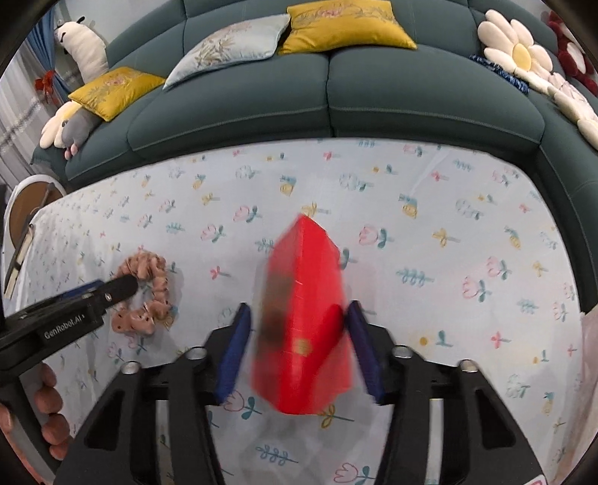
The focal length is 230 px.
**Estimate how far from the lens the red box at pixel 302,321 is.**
I'd say 8.5 centimeters.

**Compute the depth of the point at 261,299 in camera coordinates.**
The depth is 14.2 centimeters.

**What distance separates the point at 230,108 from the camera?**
About 53.2 centimeters.

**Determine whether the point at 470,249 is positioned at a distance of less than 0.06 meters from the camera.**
no

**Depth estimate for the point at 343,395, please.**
Roughly 10.4 centimeters from the viewpoint.

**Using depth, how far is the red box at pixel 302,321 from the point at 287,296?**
1.3 centimeters

